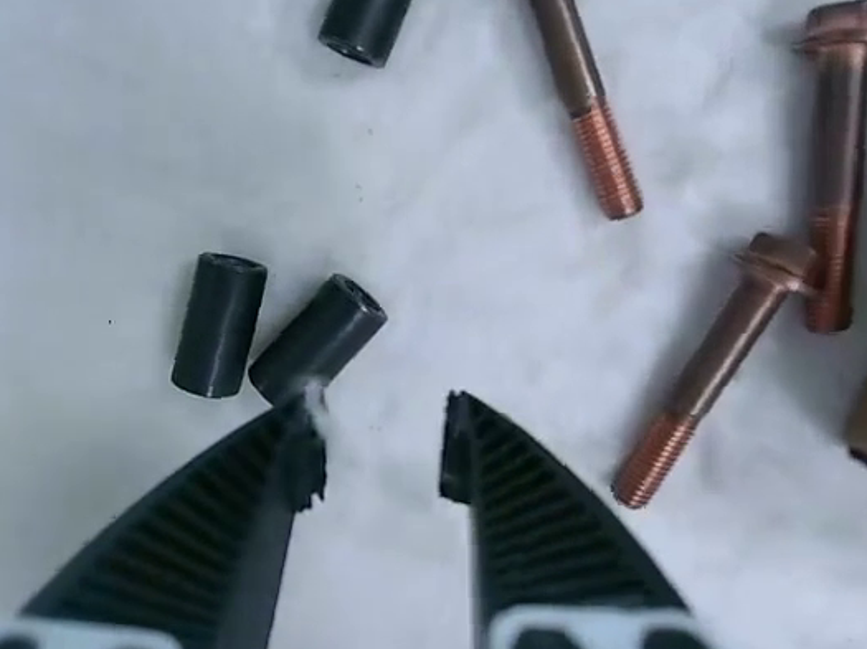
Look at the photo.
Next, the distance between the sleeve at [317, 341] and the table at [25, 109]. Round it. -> ~10 centimeters
